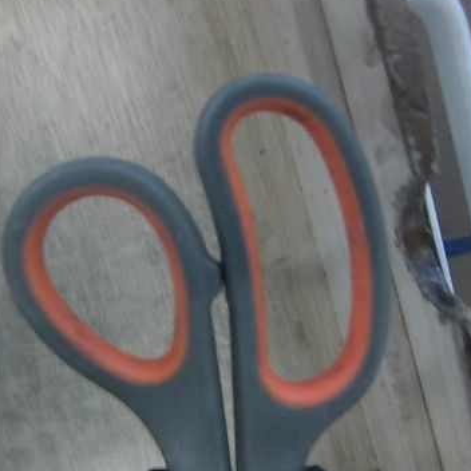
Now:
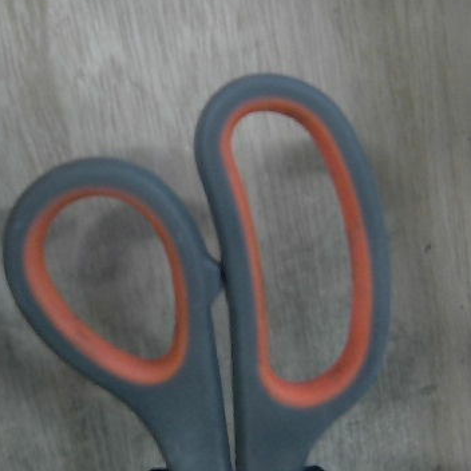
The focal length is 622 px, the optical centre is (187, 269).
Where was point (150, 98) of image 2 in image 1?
[40, 60]
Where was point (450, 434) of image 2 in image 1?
[297, 289]
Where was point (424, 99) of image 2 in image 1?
[236, 42]
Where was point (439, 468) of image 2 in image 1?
[294, 318]
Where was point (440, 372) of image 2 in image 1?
[282, 242]
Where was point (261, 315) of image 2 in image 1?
moved
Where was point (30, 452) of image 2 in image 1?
out of view
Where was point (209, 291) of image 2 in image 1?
moved
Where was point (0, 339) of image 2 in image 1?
out of view
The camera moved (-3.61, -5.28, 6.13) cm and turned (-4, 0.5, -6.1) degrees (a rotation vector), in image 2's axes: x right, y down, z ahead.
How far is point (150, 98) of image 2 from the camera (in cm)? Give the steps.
Match in image 1: (40, 60)
Lens distortion: small
Without the rotation = (40, 60) rotated by (4, -0.5, 6.1) degrees = (56, -5)
Disparity in y = -5 − 98 = -103 px
Pixels from centre = -5 − 269 = -274 px
Depth = (focal length × move down − pixels from centre × move ahead) ÷ disparity = (622 × (-5.28) − (-274) × 6.13) ÷ (-103) = (-3284.16 − (-1679.62)) ÷ (-103) = -1604.54 ÷ (-103) = 15.6 cm
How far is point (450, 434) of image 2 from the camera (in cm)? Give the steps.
Match in image 1: (297, 289)
Lens distortion: small
Without the rotation = (297, 289) rotated by (4, -0.5, 6.1) degrees = (291, 257)
Disparity in y = 257 − 434 = -177 px
Pixels from centre = 257 − 269 = -12 px
Depth = (focal length × move down − pixels from centre × move ahead) ÷ disparity = (622 × (-5.28) − (-12) × 6.13) ÷ (-177) = (-3284.16 − (-73.56)) ÷ (-177) = -3210.6 ÷ (-177) = 18.1 cm
